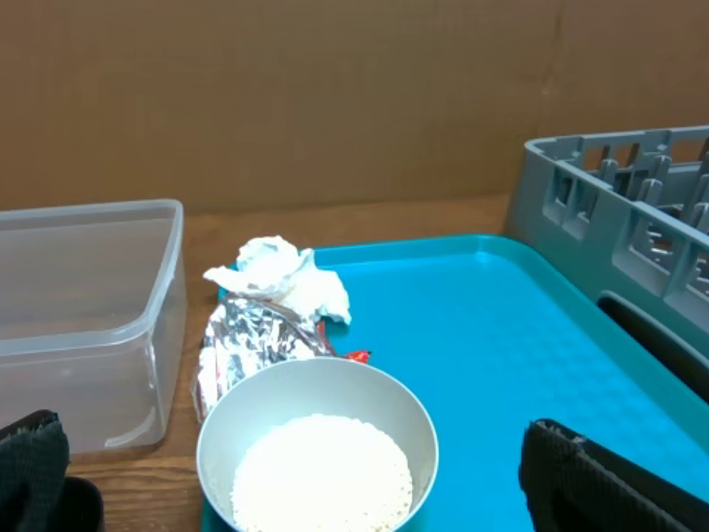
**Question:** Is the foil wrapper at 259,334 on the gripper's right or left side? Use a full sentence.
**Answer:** To line up with the foil wrapper at 259,334, the gripper must shift left.

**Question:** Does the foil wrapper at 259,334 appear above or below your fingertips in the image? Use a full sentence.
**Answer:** In the image, the foil wrapper at 259,334 is above the fingertips.

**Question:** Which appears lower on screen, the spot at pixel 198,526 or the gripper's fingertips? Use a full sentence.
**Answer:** The spot at pixel 198,526 is lower in the shot.

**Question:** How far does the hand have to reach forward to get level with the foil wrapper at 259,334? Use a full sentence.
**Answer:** The foil wrapper at 259,334 lies ahead of the gripper tips, along the gripper axis, by 7.9 inches.

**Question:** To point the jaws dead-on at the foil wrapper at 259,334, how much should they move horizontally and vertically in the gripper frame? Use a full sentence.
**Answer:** In the gripper's frame, pointing the fingers straight at the foil wrapper at 259,334 calls for a shift of 1.0 inches left and 4.4 inches down.

